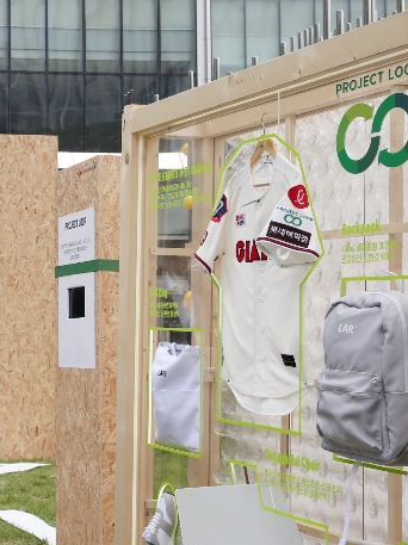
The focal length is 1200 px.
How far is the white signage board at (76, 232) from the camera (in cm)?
619.5
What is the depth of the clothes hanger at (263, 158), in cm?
429.7
